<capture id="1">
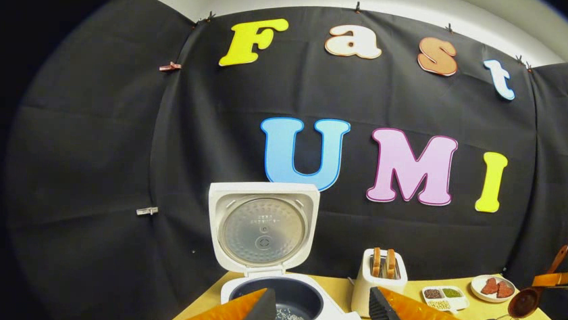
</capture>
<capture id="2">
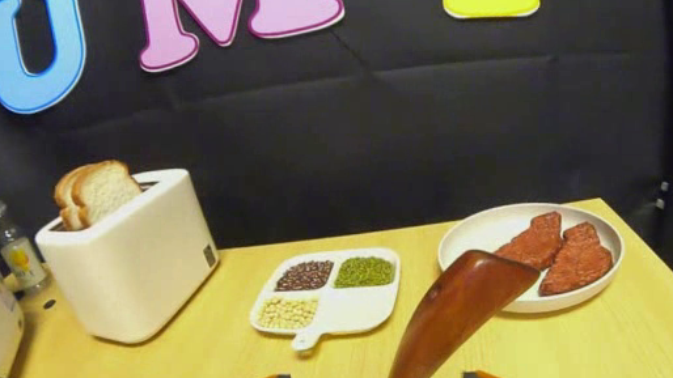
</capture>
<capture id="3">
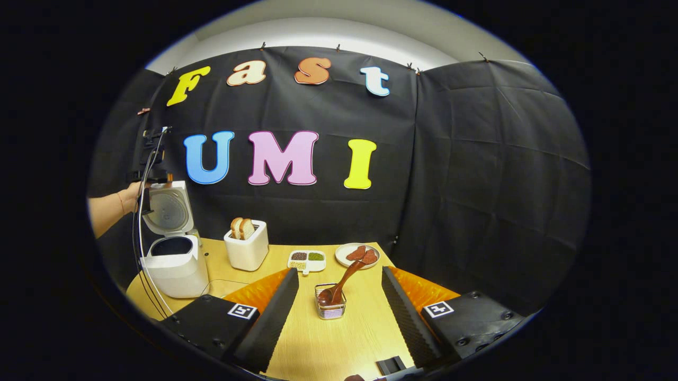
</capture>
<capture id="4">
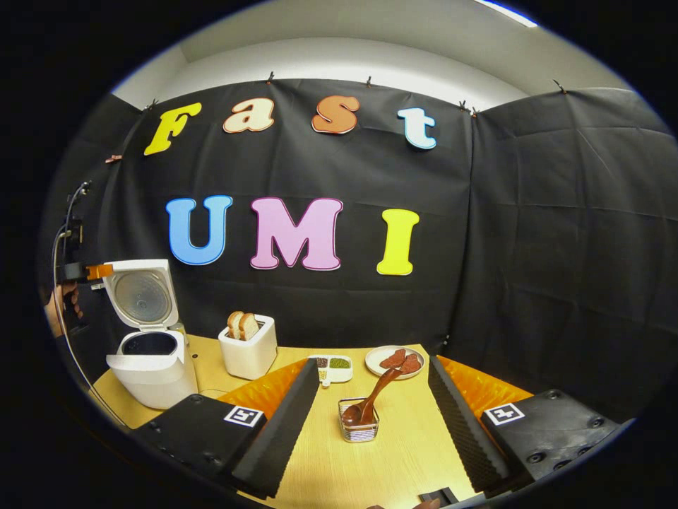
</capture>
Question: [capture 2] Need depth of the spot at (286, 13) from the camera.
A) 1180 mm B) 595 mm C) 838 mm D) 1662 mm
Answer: B

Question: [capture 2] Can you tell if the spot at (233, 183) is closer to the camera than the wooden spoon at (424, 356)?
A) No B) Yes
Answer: A

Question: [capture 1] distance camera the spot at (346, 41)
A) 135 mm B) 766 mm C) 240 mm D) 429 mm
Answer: B

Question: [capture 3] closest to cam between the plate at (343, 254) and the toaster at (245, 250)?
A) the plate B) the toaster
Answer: B

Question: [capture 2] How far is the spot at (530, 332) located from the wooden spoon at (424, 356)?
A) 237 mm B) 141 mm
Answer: A

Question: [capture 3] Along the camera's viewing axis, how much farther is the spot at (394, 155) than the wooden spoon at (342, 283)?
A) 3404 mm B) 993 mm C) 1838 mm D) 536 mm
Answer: D

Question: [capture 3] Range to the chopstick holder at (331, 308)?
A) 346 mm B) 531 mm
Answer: A

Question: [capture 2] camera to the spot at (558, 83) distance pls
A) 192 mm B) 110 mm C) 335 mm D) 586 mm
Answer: D

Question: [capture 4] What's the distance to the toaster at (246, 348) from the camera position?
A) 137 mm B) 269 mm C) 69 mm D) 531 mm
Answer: D

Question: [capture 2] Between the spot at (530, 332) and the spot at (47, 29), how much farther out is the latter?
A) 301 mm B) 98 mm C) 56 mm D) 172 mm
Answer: A

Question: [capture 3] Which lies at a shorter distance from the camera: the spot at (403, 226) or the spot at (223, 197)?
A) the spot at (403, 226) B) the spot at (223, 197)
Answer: B

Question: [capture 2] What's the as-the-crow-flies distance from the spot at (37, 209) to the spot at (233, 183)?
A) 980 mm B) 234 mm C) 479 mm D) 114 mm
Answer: C

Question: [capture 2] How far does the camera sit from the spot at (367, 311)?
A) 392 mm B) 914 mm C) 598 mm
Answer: A

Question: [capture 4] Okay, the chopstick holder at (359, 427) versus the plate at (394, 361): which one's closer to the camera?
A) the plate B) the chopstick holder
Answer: B

